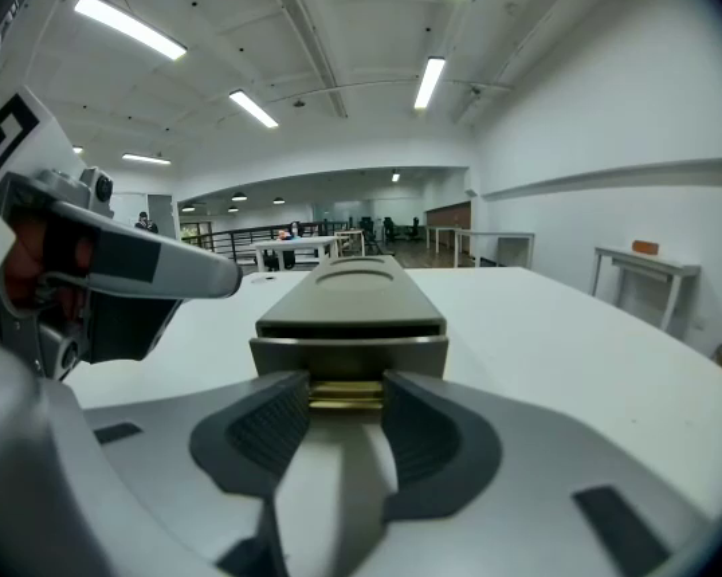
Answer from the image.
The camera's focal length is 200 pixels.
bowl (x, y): No bowl visible
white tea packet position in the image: No white tea packet in this image
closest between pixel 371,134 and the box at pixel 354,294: The box at pixel 354,294
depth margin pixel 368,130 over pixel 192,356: 3.4 m
